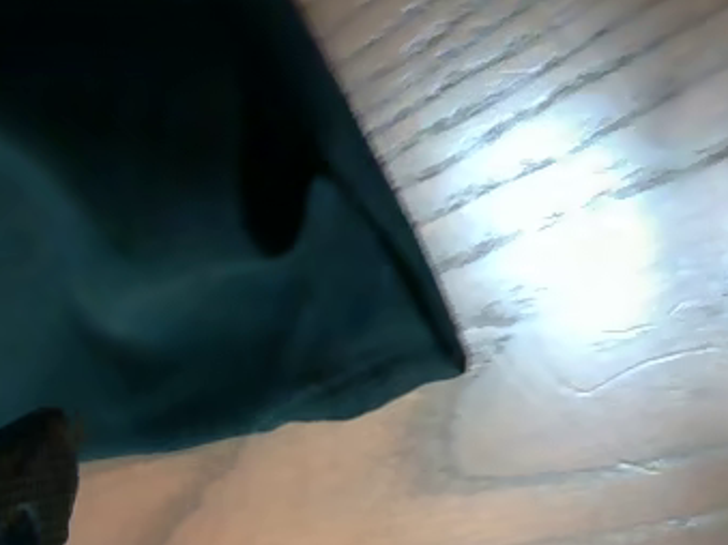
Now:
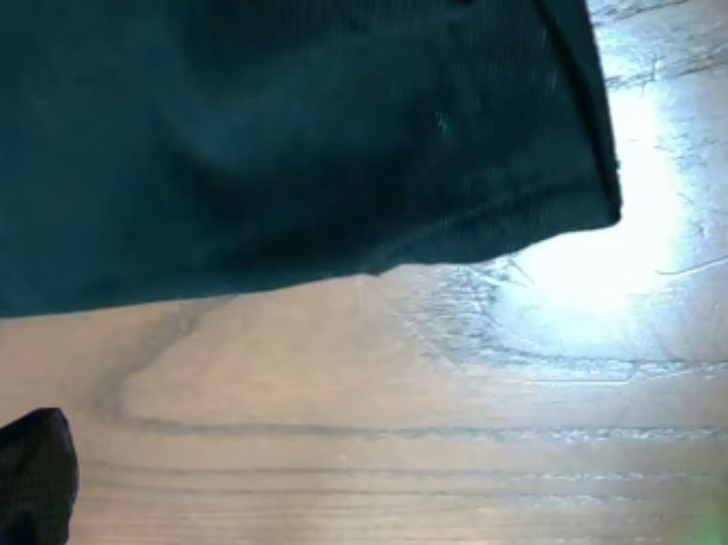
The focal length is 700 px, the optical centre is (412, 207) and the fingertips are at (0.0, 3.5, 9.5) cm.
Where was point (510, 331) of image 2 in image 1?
[472, 461]
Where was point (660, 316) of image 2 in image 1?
[596, 426]
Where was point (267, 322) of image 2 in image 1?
[259, 489]
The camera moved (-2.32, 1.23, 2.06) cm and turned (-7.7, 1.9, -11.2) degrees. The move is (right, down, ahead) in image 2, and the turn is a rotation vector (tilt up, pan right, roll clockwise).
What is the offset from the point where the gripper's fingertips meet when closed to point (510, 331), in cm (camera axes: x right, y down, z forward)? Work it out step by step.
In image 1: (472, 461)
Lens distortion: small
With the camera's turn undone = (472, 461) rotated by (7.7, -1.9, 11.2) degrees = (407, 363)
Parallax in x = 407 - 510 = -103 px
Pixels from centre = 407 - 412 = -5 px
Depth = (focal length × move right - pixels from centre × move ahead) / parallax = (700 × (-2.32) - (-5) × 2.06) / (-103) = (-1624 - (-10.3)) / (-103) = -1613.7 / (-103) = 15.7 cm
Right of the camera = (x - centre x) × depth / focal length = (510 - 412) × 15.7 / 700 = 2.2 cm
Down from the camera = (y - centre y) × depth / focal length = (331 - 207) × 15.7 / 700 = 2.8 cm
Offset = (right, down, depth) - fingertips = (2.2, 2.8, 15.7) - (0.0, 3.5, 9.5) = (2.2, -0.7, 6.2) cm
Would closing now pinch that exact spot? no
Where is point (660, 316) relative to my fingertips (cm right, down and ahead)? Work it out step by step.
In image 1: (596, 426)
Lens distortion: small
With the camera's turn undone = (596, 426) rotated by (7.7, -1.9, 11.2) degrees = (531, 353)
Parallax in x = 531 - 660 = -129 px
Pixels from centre = 531 - 412 = 119 px
Depth = (focal length × move right - pixels from centre × move ahead) / parallax = (700 × (-2.32) - 119 × 2.06) / (-129) = (-1624 - 245.14) / (-129) = -1869.14 / (-129) = 14.5 cm
Right of the camera = (x - centre x) × depth / focal length = (660 - 412) × 14.5 / 700 = 5.1 cm
Down from the camera = (y - centre y) × depth / focal length = (316 - 207) × 14.5 / 700 = 2.3 cm
Offset = (right, down, depth) - fingertips = (5.1, 2.3, 14.5) - (0.0, 3.5, 9.5) = (5.1, -1.2, 5.0) cm
Would closing now pinch that exact spot? no
